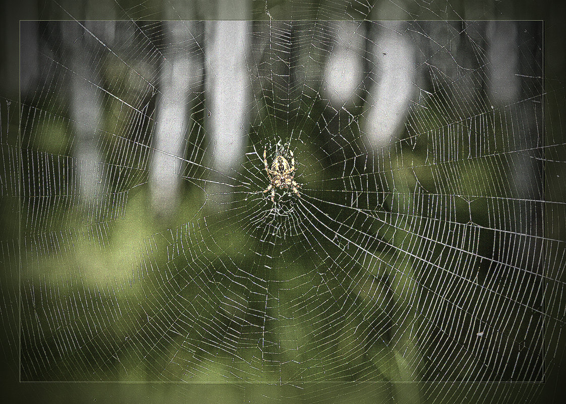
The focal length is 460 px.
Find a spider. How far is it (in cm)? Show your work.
Pixel: (281, 173)
Opposite edges: (266, 147), (284, 188)
Size in the image = √((284 - 266)² + (188 - 147)²) = 45 px
Physical size ≈ 1.9 cm
Distance from the camera = focal length × physical size / size in the image = 460 × 1.9 / 45 = 19.4 cm
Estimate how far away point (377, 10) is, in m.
0.192
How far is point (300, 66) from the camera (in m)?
0.192
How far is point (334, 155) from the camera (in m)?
0.193
